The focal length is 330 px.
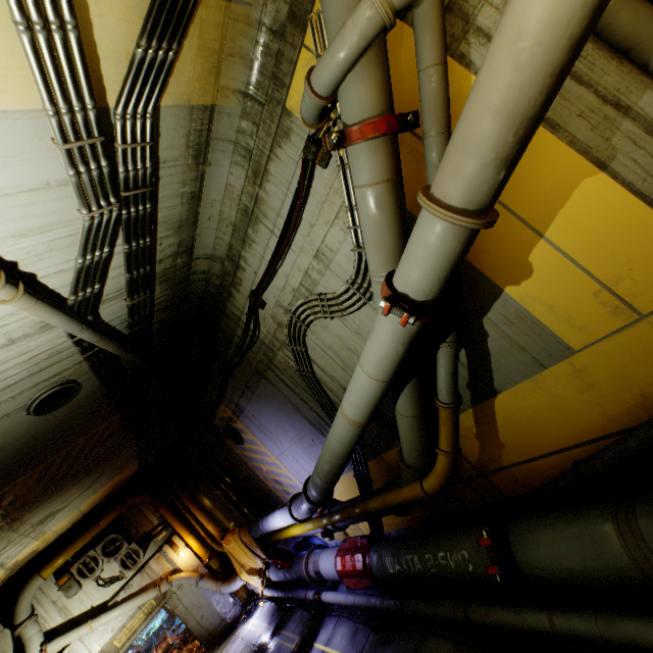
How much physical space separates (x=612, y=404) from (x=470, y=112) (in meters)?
3.52

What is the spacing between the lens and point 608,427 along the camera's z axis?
3.77 metres

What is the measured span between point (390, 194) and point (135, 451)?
1314 cm

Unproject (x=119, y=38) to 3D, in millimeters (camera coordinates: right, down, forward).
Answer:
(-1845, -2574, 2916)

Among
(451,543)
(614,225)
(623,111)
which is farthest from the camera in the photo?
(451,543)

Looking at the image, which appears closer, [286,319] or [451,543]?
[451,543]

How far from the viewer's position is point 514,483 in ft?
16.3

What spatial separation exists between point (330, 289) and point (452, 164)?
301cm

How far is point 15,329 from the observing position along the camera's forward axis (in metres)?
4.26

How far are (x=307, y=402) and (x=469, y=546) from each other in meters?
3.80

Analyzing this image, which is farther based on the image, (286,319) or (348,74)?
(286,319)

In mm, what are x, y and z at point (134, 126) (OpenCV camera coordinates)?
(-2030, -2116, 3445)

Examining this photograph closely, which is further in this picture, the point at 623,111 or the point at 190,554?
the point at 190,554

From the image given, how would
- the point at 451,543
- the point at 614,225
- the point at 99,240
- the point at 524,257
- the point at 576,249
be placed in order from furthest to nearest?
the point at 451,543 → the point at 99,240 → the point at 524,257 → the point at 576,249 → the point at 614,225

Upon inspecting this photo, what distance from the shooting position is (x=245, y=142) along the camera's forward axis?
183 inches

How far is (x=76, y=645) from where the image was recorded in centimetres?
1106

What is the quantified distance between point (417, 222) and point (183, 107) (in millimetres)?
3195

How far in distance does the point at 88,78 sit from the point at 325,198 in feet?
8.59

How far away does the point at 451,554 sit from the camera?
4.79m

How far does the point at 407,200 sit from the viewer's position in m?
3.80

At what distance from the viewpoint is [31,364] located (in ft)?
16.2

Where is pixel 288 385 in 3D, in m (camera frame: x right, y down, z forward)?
(-0.85, 1.30, 7.22)

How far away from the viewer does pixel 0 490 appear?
680 cm
